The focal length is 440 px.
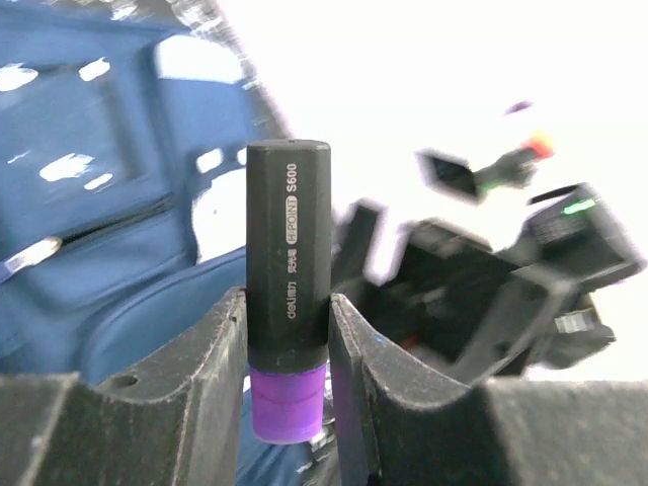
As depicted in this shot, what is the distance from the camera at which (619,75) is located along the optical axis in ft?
2.078

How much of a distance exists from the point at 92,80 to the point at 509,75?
603 mm

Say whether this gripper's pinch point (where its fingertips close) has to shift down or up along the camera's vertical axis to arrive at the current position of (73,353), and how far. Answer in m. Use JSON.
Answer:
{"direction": "down", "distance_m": 0.049}

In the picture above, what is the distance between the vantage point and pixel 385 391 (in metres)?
0.066

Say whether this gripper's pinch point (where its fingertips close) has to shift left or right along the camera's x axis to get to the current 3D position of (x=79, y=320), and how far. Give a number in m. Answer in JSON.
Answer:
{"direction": "left", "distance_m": 0.137}

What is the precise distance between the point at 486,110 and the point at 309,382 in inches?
26.40

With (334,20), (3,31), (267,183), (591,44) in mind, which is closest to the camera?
(267,183)

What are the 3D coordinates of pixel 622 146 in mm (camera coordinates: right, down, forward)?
(434, -141, 663)

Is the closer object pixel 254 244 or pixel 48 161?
pixel 254 244

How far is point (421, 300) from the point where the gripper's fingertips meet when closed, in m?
0.154

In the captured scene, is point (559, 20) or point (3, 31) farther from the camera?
point (559, 20)

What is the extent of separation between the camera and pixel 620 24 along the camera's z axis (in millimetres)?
612

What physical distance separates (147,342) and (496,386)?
0.963 feet

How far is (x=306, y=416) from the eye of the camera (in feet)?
0.450

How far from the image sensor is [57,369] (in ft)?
0.817

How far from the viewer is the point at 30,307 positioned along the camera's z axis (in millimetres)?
239

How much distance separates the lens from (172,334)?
310 mm

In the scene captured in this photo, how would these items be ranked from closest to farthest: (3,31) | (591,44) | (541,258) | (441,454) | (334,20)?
(441,454) → (3,31) → (541,258) → (591,44) → (334,20)

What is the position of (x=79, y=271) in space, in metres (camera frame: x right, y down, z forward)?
(-0.150, 0.018, 0.257)

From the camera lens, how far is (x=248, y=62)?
30.12 inches

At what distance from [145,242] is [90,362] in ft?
0.285

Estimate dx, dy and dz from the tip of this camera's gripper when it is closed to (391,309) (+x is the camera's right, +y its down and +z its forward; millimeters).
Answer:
(57, 25, 144)

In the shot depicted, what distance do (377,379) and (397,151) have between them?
0.731 meters

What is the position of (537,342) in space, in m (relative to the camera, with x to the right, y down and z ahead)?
(0.114, 0.053, 0.240)

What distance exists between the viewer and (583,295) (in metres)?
0.311

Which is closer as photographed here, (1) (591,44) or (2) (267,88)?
(1) (591,44)

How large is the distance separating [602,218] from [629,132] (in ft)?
1.570
